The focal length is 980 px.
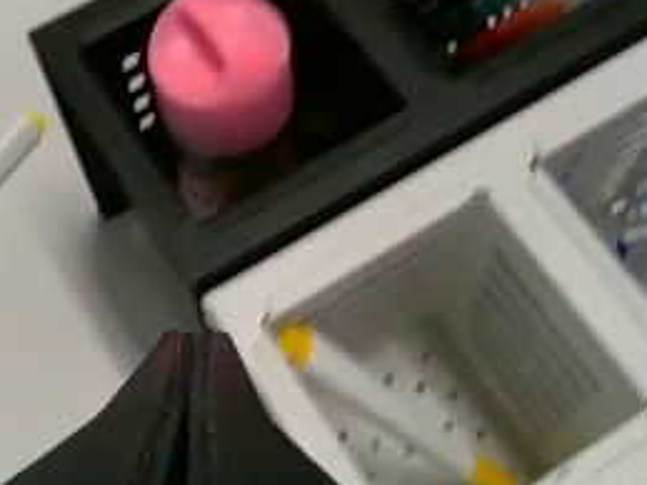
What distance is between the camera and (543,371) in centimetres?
31.5

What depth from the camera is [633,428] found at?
0.260m

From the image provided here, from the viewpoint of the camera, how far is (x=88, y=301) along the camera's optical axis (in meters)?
0.408

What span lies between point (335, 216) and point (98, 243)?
16.5 cm

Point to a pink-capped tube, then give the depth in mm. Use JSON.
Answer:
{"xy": [221, 71], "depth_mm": 278}

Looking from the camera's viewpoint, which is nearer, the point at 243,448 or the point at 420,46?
the point at 243,448

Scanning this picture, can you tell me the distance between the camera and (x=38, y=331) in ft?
1.318

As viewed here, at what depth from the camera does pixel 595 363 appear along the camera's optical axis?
27.8 centimetres

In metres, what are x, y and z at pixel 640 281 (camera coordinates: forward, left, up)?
(0.310, -0.097, -0.012)

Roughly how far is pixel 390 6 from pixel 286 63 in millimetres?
49

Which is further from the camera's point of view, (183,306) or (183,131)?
(183,306)

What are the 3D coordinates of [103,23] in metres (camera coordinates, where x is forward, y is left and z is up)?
(0.311, 0.071, 0.070)

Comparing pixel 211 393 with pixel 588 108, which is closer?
pixel 211 393

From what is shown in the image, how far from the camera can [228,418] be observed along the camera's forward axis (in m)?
0.106

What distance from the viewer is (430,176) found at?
28.9cm

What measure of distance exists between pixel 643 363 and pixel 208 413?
0.613ft

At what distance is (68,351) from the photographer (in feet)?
1.307

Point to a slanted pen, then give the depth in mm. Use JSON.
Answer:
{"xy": [393, 403], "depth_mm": 306}

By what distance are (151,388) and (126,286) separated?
0.300 m
